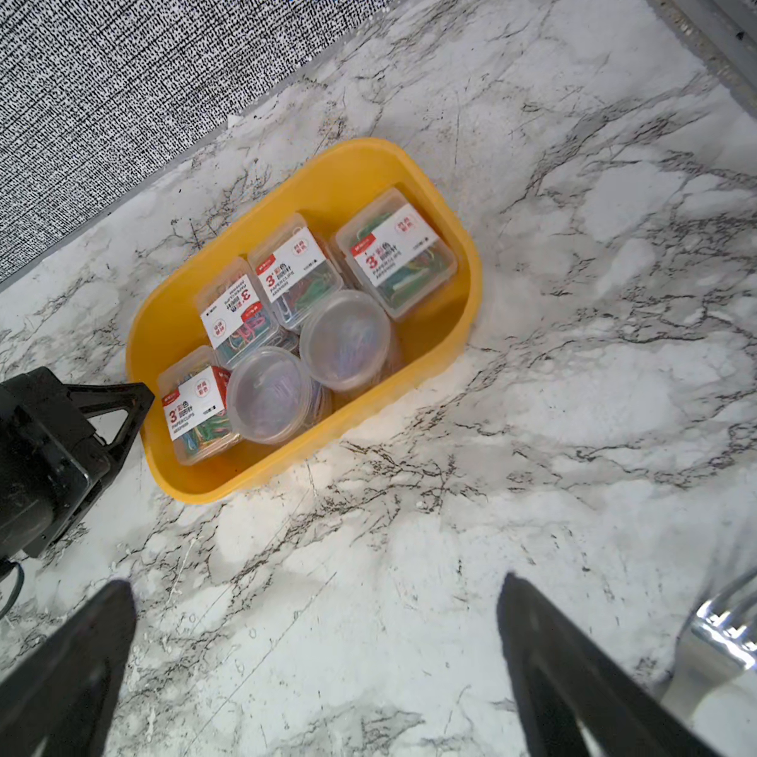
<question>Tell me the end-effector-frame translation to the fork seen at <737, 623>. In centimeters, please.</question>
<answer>right: 20 centimeters / down: 10 centimeters / forward: 7 centimeters</answer>
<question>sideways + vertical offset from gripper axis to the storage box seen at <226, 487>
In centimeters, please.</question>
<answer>left: 6 centimeters / down: 10 centimeters</answer>
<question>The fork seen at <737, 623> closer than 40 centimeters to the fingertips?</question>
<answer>yes</answer>
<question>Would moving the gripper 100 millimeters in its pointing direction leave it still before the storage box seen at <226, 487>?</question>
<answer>yes</answer>
